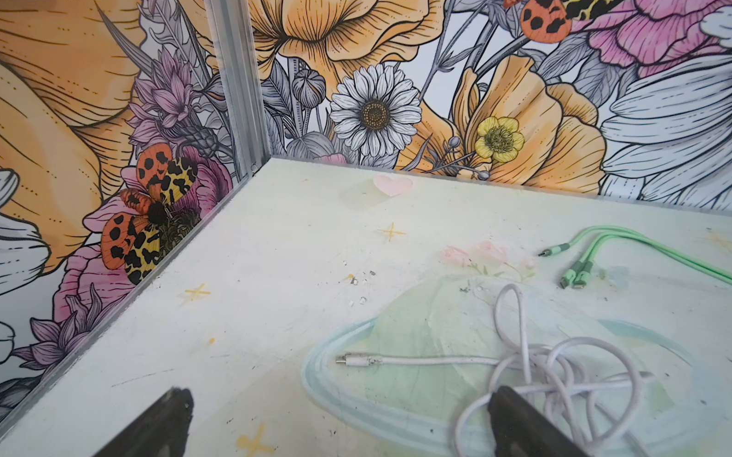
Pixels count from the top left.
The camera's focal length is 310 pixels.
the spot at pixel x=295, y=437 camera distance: 18.4 centimetres.
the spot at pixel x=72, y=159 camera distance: 24.2 centimetres.
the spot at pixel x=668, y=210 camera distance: 38.4 centimetres.
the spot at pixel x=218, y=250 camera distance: 30.3 centimetres.
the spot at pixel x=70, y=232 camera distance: 24.7 centimetres.
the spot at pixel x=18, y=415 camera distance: 18.3 centimetres.
